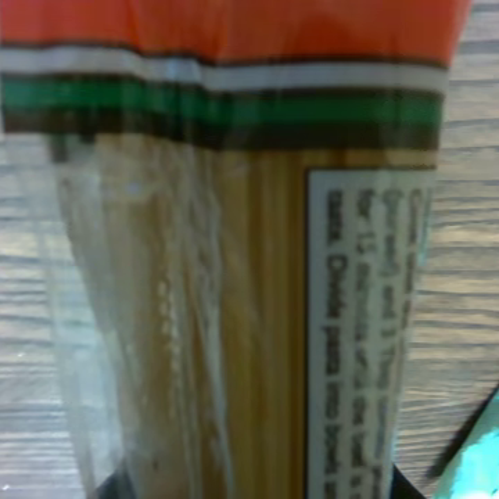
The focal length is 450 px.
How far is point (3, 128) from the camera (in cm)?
11.2
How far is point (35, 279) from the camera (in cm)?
13.4
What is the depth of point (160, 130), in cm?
11.4
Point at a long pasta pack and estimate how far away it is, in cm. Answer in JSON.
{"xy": [223, 122], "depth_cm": 11.4}
